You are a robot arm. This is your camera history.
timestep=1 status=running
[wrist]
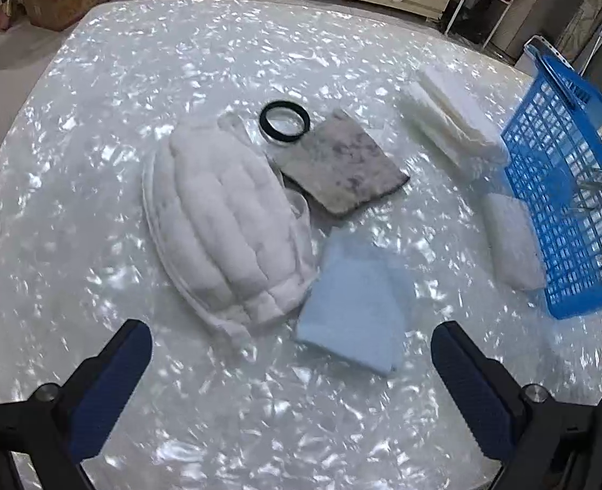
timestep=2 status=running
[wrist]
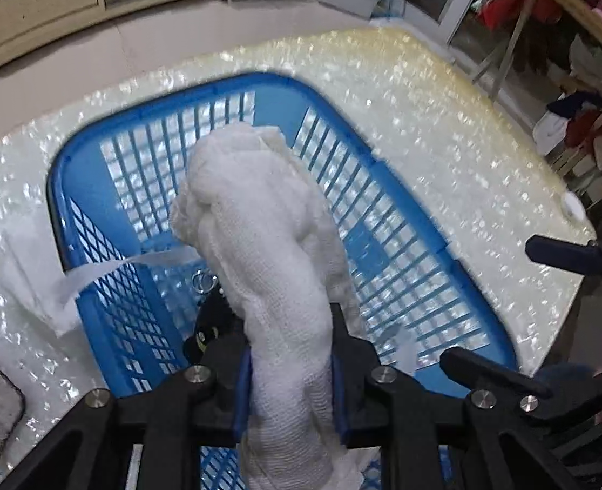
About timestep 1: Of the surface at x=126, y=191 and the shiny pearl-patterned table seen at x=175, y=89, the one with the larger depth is the shiny pearl-patterned table seen at x=175, y=89.
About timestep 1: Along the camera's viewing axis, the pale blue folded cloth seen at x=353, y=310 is 21.4 cm out.
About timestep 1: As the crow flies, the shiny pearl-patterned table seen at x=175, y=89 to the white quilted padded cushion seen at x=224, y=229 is 16.8 cm.
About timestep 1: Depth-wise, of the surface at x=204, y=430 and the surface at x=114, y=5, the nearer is the surface at x=204, y=430.
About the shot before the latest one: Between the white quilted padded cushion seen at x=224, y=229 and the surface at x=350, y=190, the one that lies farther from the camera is the surface at x=350, y=190.
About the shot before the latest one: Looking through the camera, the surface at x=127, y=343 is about 9.0 cm away.
